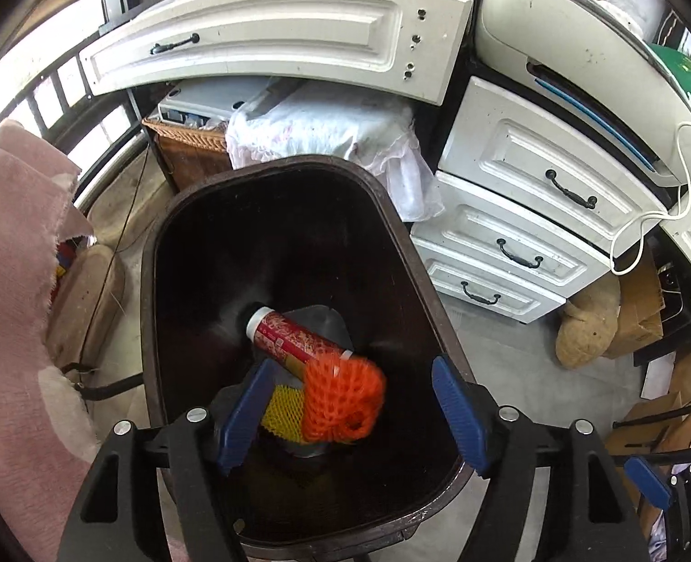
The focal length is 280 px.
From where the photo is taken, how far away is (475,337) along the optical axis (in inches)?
28.53

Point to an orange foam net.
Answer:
(342, 400)

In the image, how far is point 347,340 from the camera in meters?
0.469

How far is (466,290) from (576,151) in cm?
42.2

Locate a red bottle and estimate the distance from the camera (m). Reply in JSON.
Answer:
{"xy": [294, 338], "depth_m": 0.397}

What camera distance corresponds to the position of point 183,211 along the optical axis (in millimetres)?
217

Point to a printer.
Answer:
(595,80)

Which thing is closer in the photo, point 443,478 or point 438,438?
point 443,478

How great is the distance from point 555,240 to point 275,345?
0.515 meters

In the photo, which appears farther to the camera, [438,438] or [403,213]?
[403,213]

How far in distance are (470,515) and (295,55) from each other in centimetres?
100.7

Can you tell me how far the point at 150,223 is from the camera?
0.873 meters

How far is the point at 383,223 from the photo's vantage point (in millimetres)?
216

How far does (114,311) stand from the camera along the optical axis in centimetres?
70.2

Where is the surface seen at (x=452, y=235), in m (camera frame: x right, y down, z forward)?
(0.208, -0.090, 0.516)

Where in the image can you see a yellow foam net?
(282, 414)

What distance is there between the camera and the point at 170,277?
0.210 meters

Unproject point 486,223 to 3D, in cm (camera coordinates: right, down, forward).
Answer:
(25.5, -10.5, 45.5)

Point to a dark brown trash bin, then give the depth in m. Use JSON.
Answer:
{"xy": [417, 263], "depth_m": 0.196}

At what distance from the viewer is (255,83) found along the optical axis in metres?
0.518

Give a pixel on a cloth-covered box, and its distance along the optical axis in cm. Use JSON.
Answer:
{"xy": [330, 121], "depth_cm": 38.1}

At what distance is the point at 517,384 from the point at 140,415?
3.618 feet

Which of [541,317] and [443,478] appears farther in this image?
[541,317]
